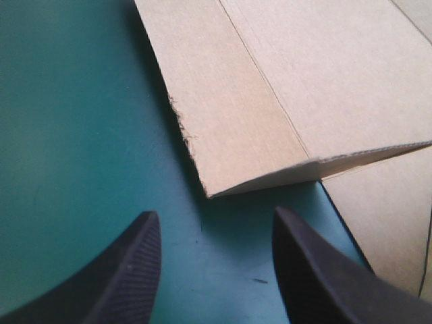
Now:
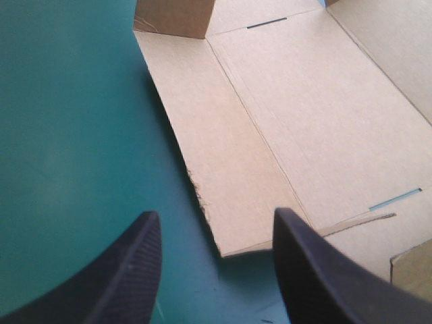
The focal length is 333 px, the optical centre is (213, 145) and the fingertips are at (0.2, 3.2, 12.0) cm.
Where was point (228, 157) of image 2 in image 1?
[220, 88]
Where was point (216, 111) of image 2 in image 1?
[207, 37]
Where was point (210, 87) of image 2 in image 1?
[201, 12]
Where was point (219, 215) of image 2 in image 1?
[206, 150]
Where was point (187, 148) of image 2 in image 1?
[170, 72]
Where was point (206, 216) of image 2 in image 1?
[190, 150]
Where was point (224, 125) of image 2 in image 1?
[216, 54]
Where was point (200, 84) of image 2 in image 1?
[190, 8]
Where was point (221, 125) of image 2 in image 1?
[213, 54]
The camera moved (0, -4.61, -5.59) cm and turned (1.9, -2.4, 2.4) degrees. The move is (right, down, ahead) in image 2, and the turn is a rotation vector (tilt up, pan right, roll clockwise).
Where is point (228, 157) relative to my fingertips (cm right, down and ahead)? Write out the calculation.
In image 1: (220, 88)
Lens distortion: small
With the camera's turn undone = (220, 88) rotated by (-1.9, 2.4, -2.4) degrees = (232, 99)
Disparity in y = 99 - 157 = -58 px
Pixels from centre = 99 - 145 = -46 px
Depth = (focal length · move down - pixels from centre · move ahead) / disparity = (333 · (-4.61) - (-46) · (-5.59)) / (-58) = (-1535.13 - 257.14) / (-58) = -1792.27 / (-58) = 30.9 cm
Right of the camera = (x - centre x) · depth / focal length = (228 - 213) · 30.9 / 333 = 1.4 cm
Down from the camera = (y - centre y) · depth / focal length = (157 - 145) · 30.9 / 333 = 1.1 cm
Offset = (right, down, depth) - fingertips = (1.4, 1.1, 30.9) - (0.2, 3.2, 12.0) = (1.2, -2.1, 18.9) cm
Would closing now pinch that exact spot? no
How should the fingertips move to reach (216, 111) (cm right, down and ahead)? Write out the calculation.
In image 1: (207, 37)
Lens distortion: small
With the camera's turn undone = (207, 37) rotated by (-1.9, 2.4, -2.4) degrees = (217, 49)
Disparity in y = 49 - 111 = -62 px
Pixels from centre = 49 - 145 = -96 px
Depth = (focal length · move down - pixels from centre · move ahead) / disparity = (333 · (-4.61) - (-96) · (-5.59)) / (-62) = (-1535.13 - 536.64) / (-62) = -2071.77 / (-62) = 33.4 cm
Right of the camera = (x - centre x) · depth / focal length = (216 - 213) · 33.4 / 333 = 0.3 cm
Down from the camera = (y - centre y) · depth / focal length = (111 - 145) · 33.4 / 333 = -3.4 cm
Offset = (right, down, depth) - fingertips = (0.3, -3.4, 33.4) - (0.2, 3.2, 12.0) = (0.1, -6.6, 21.4) cm
Would closing now pinch that exact spot? no
